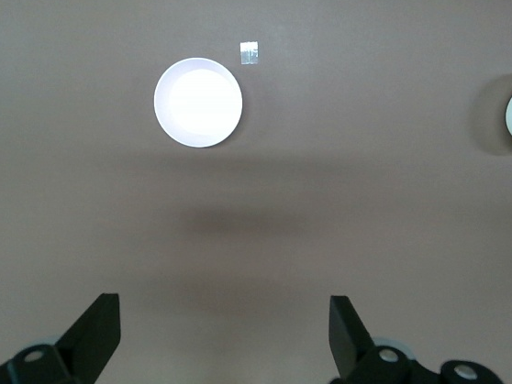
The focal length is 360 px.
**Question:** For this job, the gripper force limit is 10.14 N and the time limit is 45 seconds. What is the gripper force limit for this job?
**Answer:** 10.14 N

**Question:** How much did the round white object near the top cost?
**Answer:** I can't tell its price from the photo.

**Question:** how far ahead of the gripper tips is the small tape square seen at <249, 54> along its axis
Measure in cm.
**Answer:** 35.8 centimeters.

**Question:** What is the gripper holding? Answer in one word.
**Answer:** Nothing

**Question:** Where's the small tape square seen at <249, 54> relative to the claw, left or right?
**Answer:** Right.

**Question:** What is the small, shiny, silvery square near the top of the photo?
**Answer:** It looks like a small piece of shiny tape or foil.

